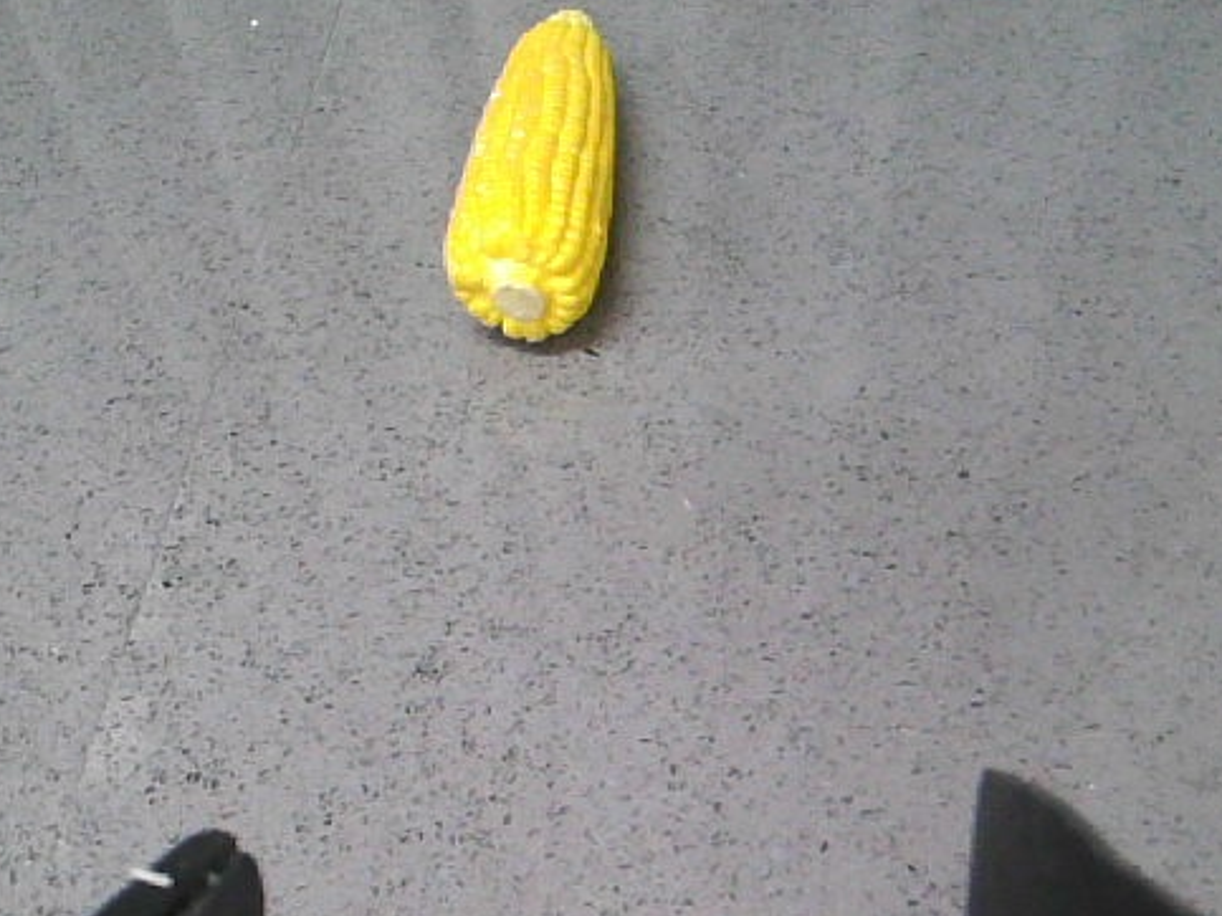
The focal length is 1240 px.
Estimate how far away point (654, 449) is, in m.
0.386
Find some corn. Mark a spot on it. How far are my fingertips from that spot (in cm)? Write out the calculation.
Where the fingertips would meet: at (631, 914), depth ≈ 11.7 cm
Corn: at (524, 241), depth ≈ 38.8 cm
Forward = object depth − fingertip depth = 38.8 − 11.7 = 27.1 cm
Right of the fingertips ≈ -2.6 cm
Down from the fingertips ≈ -13.5 cm
Straight-line distance = √(forward² + right² + down²) = √(27.1² + (-2.6)² + (-13.5)²) = 30.4 cm
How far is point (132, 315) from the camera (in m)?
0.434
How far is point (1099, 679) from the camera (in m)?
0.327
